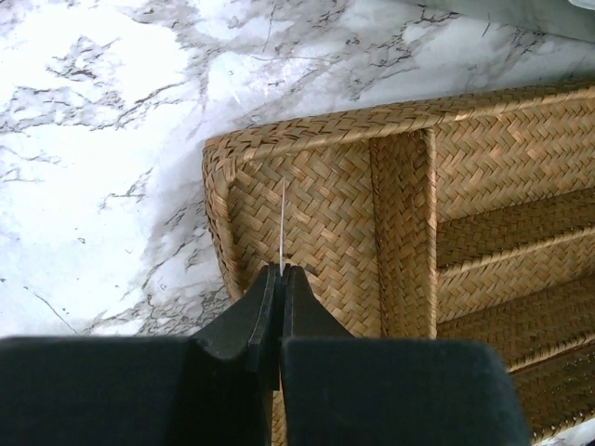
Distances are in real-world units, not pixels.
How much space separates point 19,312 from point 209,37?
0.177m

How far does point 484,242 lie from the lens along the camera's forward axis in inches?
8.59

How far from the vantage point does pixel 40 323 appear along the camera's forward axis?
19.9cm

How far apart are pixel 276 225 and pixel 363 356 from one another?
18.9 centimetres

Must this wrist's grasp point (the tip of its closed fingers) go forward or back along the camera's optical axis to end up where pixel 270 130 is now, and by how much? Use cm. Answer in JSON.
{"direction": "forward", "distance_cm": 2.0}

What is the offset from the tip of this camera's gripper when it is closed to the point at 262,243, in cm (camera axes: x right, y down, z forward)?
(-1.6, -0.9, 7.2)

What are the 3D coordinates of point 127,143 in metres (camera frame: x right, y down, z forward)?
(-0.088, -0.043, 0.184)

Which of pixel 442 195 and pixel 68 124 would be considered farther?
pixel 442 195

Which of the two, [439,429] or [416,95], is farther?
[416,95]

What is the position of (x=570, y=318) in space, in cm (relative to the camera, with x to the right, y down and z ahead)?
(20.3, 6.8, 27.1)

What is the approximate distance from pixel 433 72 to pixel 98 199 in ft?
0.677

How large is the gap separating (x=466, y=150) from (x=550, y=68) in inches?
3.21

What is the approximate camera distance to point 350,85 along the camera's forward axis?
8.23 inches

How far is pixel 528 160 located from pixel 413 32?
130 mm

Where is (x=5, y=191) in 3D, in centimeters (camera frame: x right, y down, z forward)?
(-14.4, -1.7, 17.5)

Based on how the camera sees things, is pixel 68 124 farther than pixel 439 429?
Yes

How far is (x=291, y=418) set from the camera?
29 mm

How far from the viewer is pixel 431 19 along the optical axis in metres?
0.211

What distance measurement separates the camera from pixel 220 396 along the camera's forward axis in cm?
4.9

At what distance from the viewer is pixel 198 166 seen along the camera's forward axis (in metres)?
0.198

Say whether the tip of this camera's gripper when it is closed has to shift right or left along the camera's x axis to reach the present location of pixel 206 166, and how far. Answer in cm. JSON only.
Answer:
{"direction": "left", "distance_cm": 3.7}

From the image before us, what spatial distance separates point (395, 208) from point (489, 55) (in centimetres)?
12.1

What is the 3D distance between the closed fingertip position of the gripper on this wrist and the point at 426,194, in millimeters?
82

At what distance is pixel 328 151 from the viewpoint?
21.4 centimetres

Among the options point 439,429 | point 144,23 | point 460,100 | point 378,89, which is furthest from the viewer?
point 378,89

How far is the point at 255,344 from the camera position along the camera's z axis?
0.071 m

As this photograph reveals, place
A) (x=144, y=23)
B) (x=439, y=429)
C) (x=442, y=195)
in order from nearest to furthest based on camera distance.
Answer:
(x=439, y=429) < (x=144, y=23) < (x=442, y=195)
